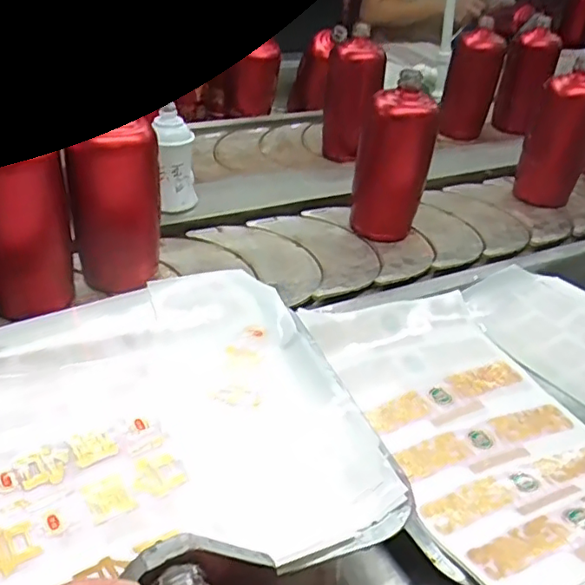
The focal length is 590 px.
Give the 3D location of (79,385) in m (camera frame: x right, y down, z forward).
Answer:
(-0.159, 0.070, 0.440)

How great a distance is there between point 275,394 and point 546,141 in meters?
0.613

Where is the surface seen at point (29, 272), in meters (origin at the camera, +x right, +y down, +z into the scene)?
(-0.239, -0.018, 0.535)

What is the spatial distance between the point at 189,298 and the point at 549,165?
0.590m

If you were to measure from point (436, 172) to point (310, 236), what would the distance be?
44.8cm

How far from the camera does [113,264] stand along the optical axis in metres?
0.585

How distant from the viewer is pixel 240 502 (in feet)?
1.170

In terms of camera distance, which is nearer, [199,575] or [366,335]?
[199,575]

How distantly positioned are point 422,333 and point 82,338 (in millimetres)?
313

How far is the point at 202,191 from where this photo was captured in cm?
82.5

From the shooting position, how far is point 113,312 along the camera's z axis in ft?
1.620

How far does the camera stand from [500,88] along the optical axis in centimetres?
111.4

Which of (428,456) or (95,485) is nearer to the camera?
(95,485)

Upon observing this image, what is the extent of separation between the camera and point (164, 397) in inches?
17.12

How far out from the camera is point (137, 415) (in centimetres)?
42.0

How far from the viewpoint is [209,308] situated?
0.501 meters

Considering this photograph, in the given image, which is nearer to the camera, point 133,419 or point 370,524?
point 370,524

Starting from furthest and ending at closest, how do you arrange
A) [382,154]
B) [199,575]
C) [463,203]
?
[463,203]
[382,154]
[199,575]

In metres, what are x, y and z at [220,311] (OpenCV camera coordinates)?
(-0.061, 0.016, 0.500)

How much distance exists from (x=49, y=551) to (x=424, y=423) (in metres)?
0.293

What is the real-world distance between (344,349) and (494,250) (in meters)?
0.287

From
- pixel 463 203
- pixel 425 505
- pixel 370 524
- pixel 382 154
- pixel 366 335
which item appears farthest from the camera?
pixel 463 203

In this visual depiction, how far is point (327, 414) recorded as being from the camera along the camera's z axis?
1.346 ft
